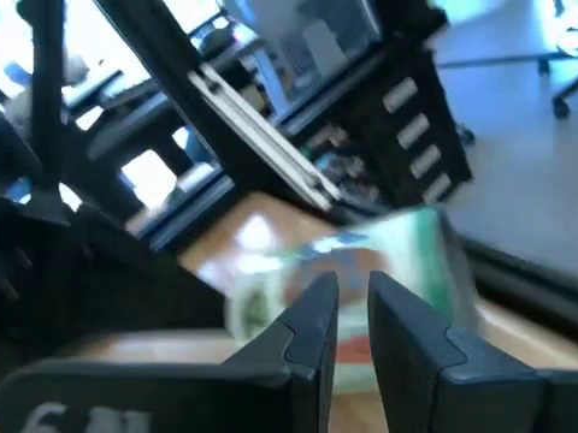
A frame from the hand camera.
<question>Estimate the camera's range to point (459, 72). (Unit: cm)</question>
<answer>The range from the camera to point (459, 72) is 196.4 cm.</answer>
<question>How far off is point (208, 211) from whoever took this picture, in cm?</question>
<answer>The estimated depth of point (208, 211) from the camera is 36.6 cm.</answer>
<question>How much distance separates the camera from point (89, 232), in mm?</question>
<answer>Point (89, 232) has a depth from the camera of 151 mm.</answer>
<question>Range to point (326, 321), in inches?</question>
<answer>The camera sees point (326, 321) at a depth of 2.9 in.</answer>
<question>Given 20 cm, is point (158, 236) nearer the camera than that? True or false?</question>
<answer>False.</answer>
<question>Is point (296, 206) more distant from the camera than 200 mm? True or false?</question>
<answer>True.</answer>
